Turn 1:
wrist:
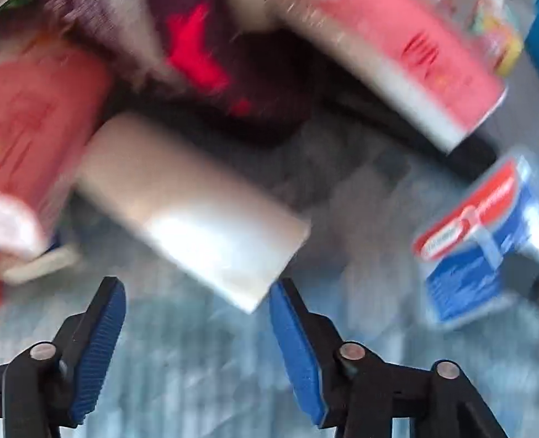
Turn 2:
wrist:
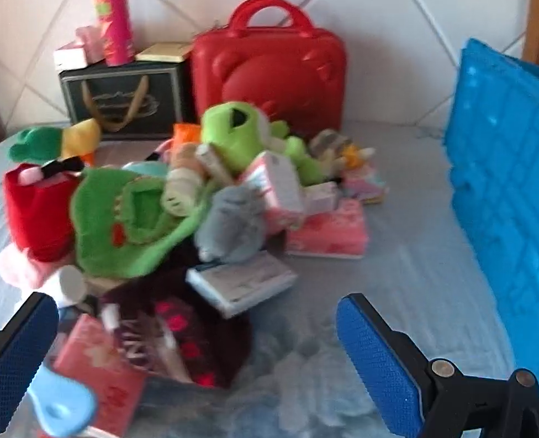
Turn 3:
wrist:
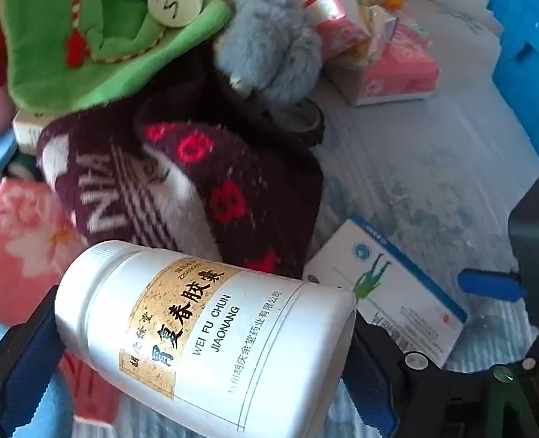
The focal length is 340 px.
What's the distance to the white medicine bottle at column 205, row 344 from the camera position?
Maybe 7.3 centimeters.
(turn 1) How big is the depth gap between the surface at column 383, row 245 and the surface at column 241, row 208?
The surface at column 383, row 245 is 5.2 centimeters farther back.
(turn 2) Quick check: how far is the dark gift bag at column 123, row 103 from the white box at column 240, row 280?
It's about 48.3 centimeters.
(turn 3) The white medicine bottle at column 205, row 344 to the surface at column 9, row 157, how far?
That's roughly 21.9 centimeters.
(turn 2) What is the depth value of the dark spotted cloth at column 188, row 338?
The camera is 28.6 centimeters from the dark spotted cloth at column 188, row 338.
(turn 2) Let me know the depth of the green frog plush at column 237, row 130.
Roughly 44.3 centimeters from the viewpoint.
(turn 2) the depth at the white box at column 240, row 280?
Close to 37.6 centimeters.
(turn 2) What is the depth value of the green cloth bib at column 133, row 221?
Roughly 39.9 centimeters from the viewpoint.
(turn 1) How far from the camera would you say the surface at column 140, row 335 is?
It's about 14.5 centimeters away.
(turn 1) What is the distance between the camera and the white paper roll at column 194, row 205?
It's about 13.0 centimeters away.
